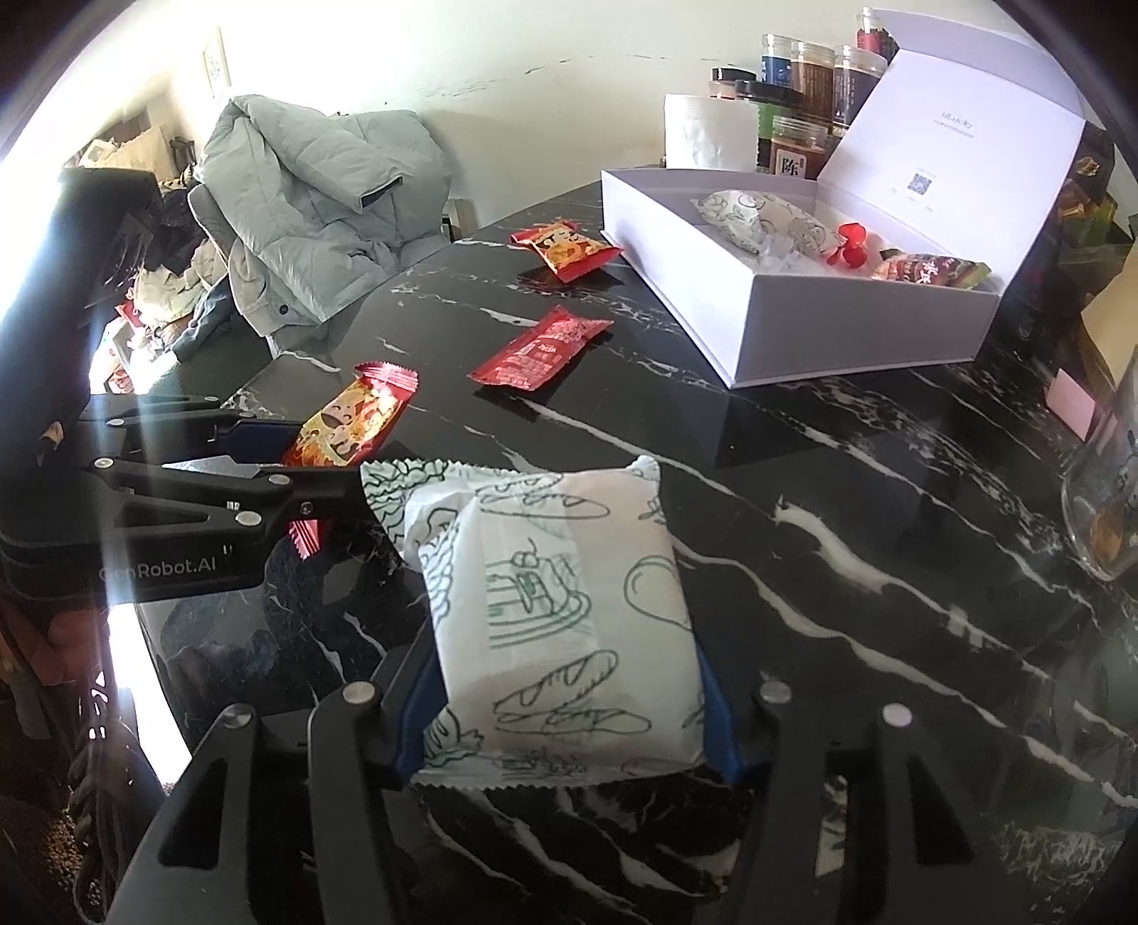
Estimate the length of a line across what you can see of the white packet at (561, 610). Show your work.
True size ≈ 5.3 cm
Endpoints: (435, 631), (681, 592)
Size in pixels = sqrt((681 - 435)^2 + (631 - 592)^2) = 249 px
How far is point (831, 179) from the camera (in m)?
0.275
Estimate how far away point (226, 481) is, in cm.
9.7
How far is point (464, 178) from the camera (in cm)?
74.3
